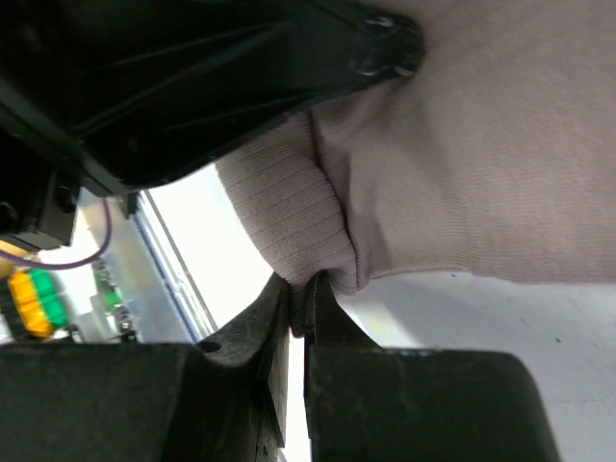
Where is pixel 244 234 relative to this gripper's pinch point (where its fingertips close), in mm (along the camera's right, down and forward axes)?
(-37, -15, 75)

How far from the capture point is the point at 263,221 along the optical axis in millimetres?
128

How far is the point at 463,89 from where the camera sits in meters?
0.094

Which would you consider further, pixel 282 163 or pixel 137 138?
pixel 282 163

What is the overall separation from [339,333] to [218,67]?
0.207 ft

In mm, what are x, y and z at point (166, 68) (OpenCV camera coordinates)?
(-30, -33, 77)

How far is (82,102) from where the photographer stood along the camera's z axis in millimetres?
76

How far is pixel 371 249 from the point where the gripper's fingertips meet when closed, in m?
0.031

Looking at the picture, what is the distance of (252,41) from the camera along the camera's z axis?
3.05 inches

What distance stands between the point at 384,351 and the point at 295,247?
0.094m

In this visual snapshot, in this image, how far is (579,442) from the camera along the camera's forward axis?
10.2 cm

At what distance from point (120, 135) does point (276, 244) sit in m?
0.058

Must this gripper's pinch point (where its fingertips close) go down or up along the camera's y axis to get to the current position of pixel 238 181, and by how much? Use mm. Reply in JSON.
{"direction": "up", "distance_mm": 34}

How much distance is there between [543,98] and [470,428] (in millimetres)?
78

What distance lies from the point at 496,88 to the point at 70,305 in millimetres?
2274

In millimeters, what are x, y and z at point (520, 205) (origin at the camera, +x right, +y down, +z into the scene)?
(51, -6, 93)

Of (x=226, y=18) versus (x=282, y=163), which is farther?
(x=282, y=163)

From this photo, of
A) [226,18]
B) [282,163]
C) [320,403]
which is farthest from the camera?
[282,163]

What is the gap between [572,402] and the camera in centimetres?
10.0

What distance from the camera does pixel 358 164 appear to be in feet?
0.411

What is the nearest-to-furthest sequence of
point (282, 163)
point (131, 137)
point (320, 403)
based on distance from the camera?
point (320, 403), point (131, 137), point (282, 163)

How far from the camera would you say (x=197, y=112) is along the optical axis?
9.2 centimetres

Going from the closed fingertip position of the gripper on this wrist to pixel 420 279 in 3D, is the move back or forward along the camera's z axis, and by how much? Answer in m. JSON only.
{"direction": "back", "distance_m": 0.021}

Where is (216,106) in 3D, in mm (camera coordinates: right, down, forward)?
(-24, -30, 92)

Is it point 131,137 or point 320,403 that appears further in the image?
point 131,137

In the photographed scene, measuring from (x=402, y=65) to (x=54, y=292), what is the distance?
2.460 metres

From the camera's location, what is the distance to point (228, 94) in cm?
8.9
